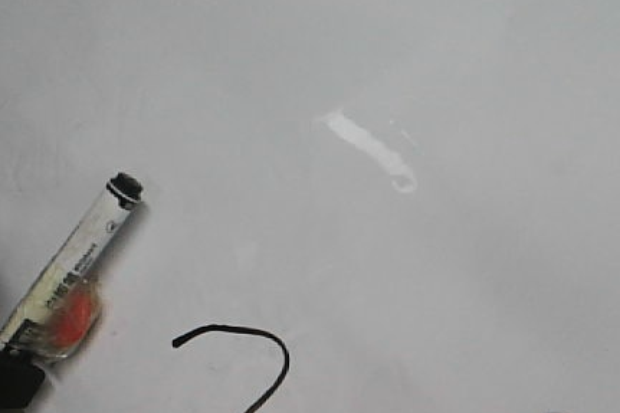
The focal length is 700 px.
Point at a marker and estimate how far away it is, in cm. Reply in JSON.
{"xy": [75, 272], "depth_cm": 32.9}
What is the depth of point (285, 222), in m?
0.29
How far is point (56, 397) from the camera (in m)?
0.35
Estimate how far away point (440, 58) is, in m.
0.27
